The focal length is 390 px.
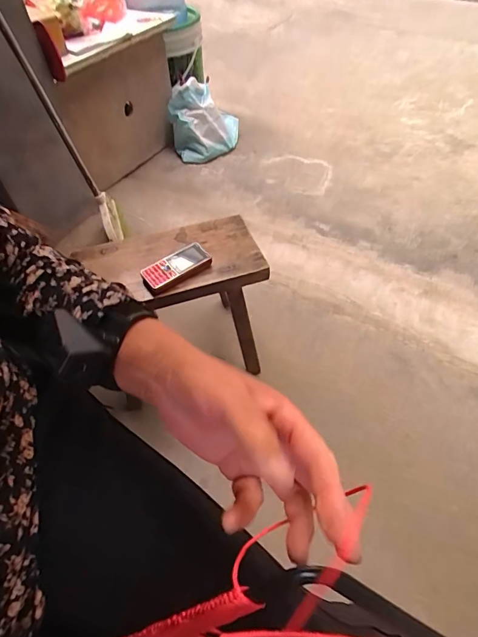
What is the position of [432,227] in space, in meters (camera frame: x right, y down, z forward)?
(0.635, -0.298, 1.269)

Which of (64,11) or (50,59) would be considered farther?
(64,11)

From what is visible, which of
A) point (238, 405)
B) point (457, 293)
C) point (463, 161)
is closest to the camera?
point (238, 405)

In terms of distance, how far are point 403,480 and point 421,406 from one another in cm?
17.4

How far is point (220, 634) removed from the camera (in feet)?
0.884

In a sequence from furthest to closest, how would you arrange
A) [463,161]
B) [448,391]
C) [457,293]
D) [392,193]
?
[463,161], [392,193], [457,293], [448,391]

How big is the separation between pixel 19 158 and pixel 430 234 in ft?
4.079

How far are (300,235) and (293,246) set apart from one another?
0.085 metres

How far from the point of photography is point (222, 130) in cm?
163.4

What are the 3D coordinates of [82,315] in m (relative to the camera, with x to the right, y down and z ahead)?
(-0.124, -0.003, 0.307)

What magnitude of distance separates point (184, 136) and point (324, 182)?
2.006 feet

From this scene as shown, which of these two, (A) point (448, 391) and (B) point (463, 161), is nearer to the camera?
(A) point (448, 391)

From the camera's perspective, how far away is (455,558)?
70.0cm

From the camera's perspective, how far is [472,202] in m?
1.359

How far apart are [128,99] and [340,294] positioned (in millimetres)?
1036

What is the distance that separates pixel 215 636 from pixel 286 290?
0.914 m

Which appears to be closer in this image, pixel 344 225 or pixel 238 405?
pixel 238 405

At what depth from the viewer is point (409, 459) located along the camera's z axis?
0.812 metres

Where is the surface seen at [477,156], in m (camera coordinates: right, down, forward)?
(0.948, -0.643, 1.535)

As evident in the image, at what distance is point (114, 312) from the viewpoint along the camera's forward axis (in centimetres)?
30.6

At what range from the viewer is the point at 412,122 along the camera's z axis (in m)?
1.895

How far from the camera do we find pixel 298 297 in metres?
1.098

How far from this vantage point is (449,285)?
112.6cm
